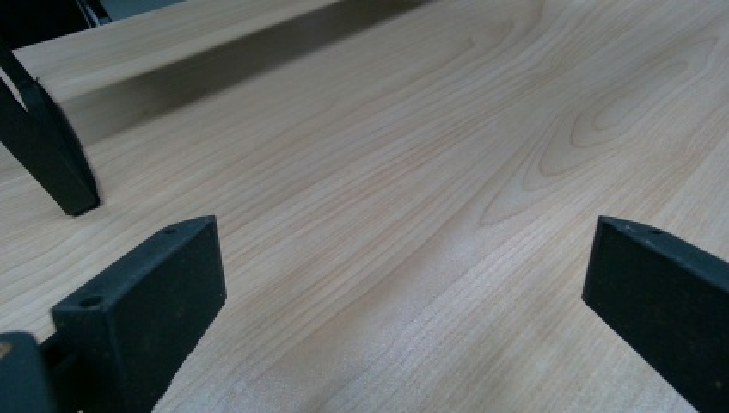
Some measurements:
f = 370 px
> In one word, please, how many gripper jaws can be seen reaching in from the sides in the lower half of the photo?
Two
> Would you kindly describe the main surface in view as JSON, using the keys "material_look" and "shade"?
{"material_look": "wood grain", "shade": "light"}
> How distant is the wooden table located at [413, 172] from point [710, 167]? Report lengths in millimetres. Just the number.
99
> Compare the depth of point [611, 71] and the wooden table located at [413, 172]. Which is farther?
point [611, 71]
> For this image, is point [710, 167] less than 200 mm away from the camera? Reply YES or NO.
YES
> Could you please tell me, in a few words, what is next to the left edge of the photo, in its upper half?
A dark, angular object
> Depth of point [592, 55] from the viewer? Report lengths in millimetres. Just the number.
182
